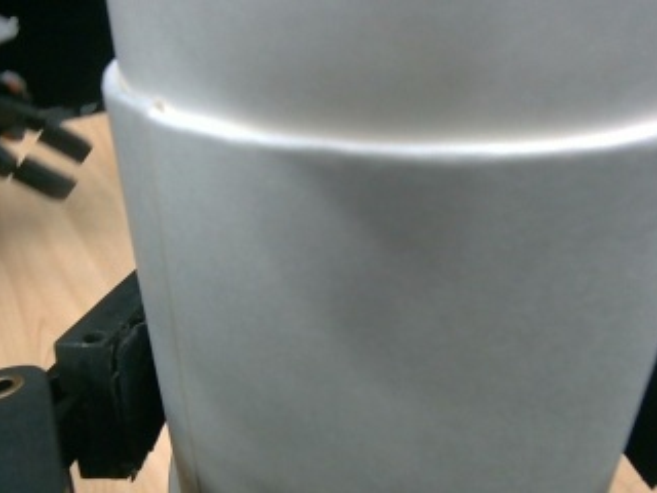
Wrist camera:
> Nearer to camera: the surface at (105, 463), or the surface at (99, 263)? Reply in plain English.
It looks like the surface at (105, 463) is nearer.
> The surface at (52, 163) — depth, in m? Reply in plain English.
Estimated at 0.497m.
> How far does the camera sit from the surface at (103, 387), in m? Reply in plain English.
I'd estimate 0.066m.
